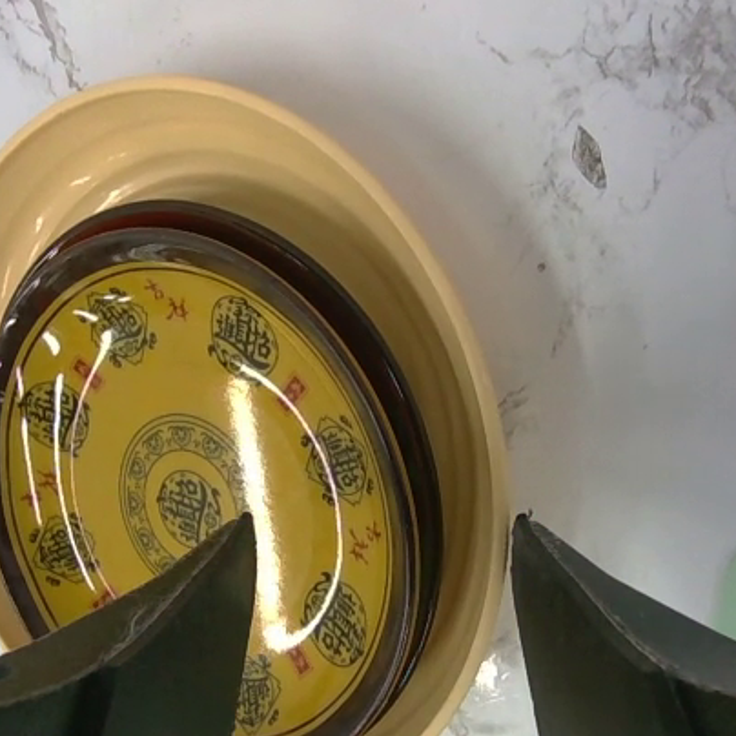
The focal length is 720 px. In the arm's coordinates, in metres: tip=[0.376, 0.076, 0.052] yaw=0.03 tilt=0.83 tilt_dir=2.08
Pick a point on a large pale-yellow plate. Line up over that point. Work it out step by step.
Large pale-yellow plate: at (130, 141)
Where the gripper would land: (401, 527)
Gap right in the picture ≈ -0.081 m
Gap up in the picture ≈ 0.092 m
Picture right, in the arm's axes = (cos(yaw), sin(yaw)) = (cos(0.03), sin(0.03)) = (1.000, 0.030)
Picture up, in the arm's axes = (-sin(yaw), cos(yaw)) = (-0.030, 1.000)
Move = gap right × picture right + gap up × picture up = -0.081 × (1.000, 0.030) + 0.092 × (-0.030, 1.000) = (-0.084, 0.090) m
Target = tip + move = (0.376, 0.076) + (-0.084, 0.090) = (0.292, 0.166) m
Length of the move = √((-0.084)² + 0.090²) = 0.123 m
Lined up already (within 0.02 m)? 0.123 ≥ 0.02, so no
